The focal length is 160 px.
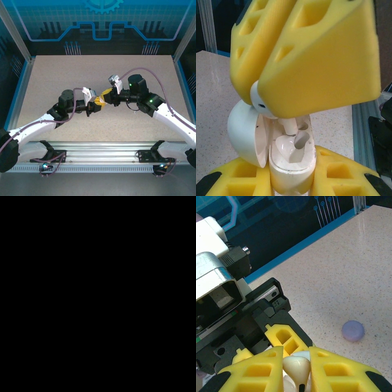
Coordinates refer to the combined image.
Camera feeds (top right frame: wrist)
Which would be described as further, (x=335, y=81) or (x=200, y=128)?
(x=200, y=128)

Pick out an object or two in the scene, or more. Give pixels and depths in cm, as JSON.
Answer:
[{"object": "white earbud", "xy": [257, 99], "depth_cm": 5.2}, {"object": "lid", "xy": [243, 134], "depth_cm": 5.8}, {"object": "white charging case", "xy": [292, 159], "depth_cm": 6.3}]

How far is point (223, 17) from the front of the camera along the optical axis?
0.692 metres

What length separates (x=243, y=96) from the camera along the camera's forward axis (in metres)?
0.060

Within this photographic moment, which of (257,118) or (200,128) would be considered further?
(200,128)

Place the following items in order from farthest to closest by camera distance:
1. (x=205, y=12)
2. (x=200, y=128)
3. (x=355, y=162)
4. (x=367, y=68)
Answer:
1. (x=205, y=12)
2. (x=200, y=128)
3. (x=355, y=162)
4. (x=367, y=68)

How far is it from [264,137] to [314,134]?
37.5cm

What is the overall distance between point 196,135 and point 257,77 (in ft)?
1.252

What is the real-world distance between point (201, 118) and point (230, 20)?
1.616 ft

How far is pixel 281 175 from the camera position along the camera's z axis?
6.0cm

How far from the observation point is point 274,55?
48mm

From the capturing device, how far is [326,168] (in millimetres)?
65

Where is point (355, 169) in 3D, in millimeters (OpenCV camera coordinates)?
(24, 28, 63)

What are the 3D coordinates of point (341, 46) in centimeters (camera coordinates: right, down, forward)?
(1.3, -1.4, 4.2)

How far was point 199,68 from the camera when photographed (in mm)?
604

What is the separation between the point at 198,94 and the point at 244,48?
19.76 inches

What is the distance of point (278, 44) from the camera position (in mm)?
50

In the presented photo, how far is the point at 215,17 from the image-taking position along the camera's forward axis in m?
0.700
